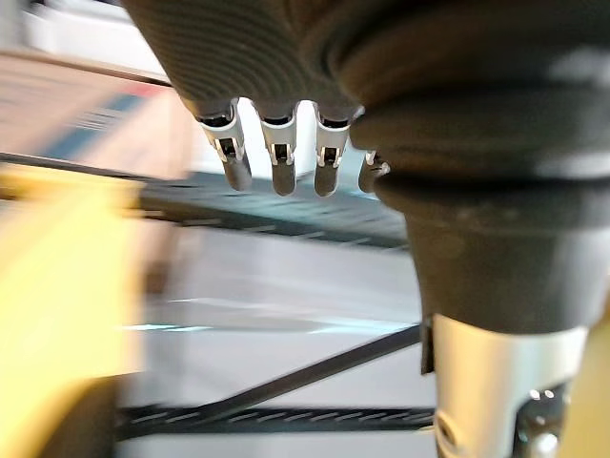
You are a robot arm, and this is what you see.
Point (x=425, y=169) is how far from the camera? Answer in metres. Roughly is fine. About 0.05 metres from the camera.
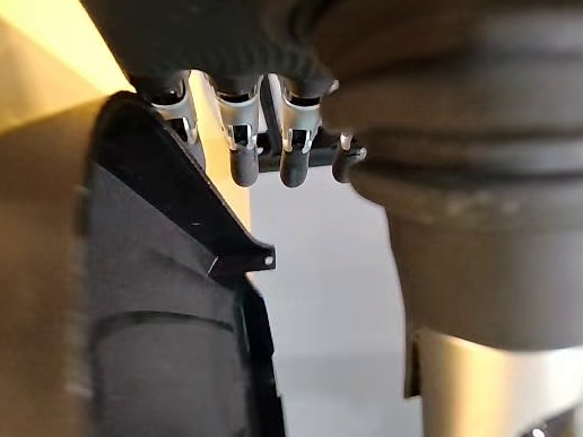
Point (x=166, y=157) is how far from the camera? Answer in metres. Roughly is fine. About 0.14 metres from the camera.
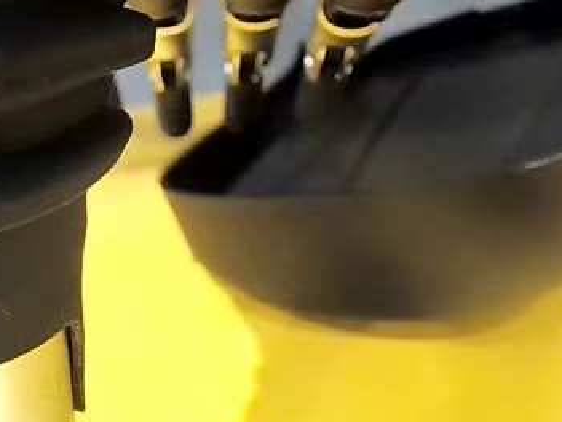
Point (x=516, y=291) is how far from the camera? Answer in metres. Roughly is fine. About 0.14 metres from the camera.
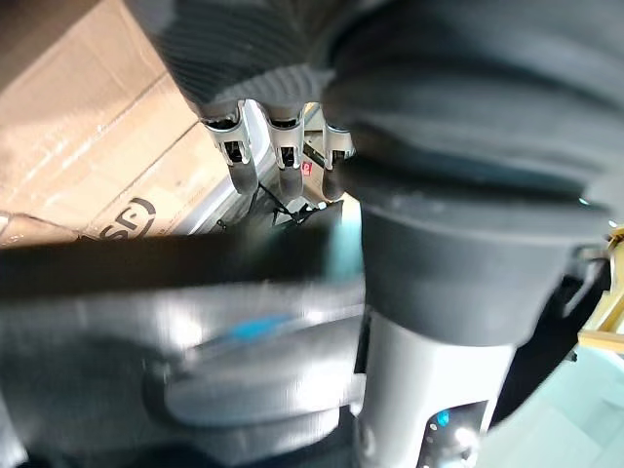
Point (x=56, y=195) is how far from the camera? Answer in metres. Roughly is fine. About 0.27 metres from the camera.
